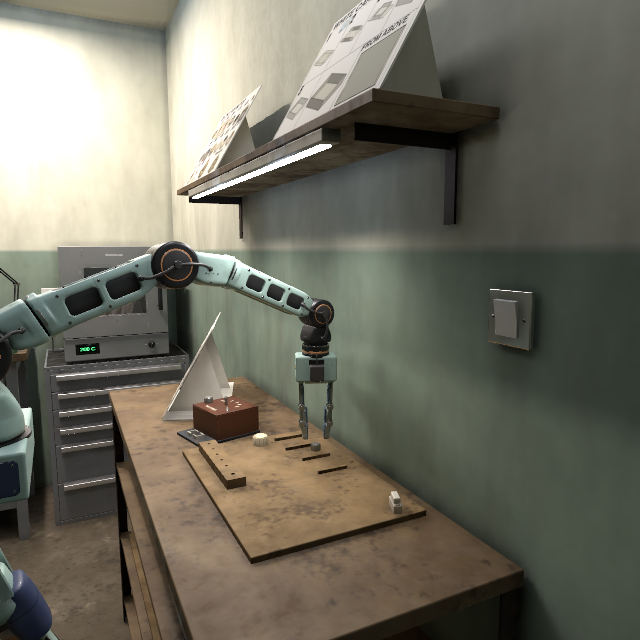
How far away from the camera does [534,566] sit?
2.615 ft

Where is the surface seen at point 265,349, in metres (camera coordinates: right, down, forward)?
(-0.188, 0.102, 1.823)

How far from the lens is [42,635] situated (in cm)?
105.3

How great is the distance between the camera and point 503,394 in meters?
0.833

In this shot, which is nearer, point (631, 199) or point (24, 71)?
point (631, 199)

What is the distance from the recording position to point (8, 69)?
8.952 feet

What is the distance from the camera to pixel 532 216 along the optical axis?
76.1 cm

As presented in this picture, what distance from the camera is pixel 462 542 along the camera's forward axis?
2.900 ft

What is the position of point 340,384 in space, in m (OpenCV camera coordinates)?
(0.052, 0.163, 1.333)

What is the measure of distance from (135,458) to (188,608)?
1.921 ft

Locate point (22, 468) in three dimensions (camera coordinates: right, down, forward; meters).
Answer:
(-0.467, 0.233, 0.828)

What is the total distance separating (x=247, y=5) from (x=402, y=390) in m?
1.451

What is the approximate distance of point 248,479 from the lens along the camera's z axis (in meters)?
1.101

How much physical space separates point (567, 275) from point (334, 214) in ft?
2.277

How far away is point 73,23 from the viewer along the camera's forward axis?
2831mm

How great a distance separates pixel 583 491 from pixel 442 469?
303 millimetres

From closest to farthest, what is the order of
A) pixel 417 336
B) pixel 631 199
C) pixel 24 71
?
pixel 631 199 < pixel 417 336 < pixel 24 71

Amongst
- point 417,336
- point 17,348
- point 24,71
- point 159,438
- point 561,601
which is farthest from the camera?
point 24,71

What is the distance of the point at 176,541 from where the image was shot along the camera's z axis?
2.918ft

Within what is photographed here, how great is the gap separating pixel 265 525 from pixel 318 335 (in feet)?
1.436

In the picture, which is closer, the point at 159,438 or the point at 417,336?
the point at 417,336

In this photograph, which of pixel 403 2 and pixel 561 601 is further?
pixel 403 2

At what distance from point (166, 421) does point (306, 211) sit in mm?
717
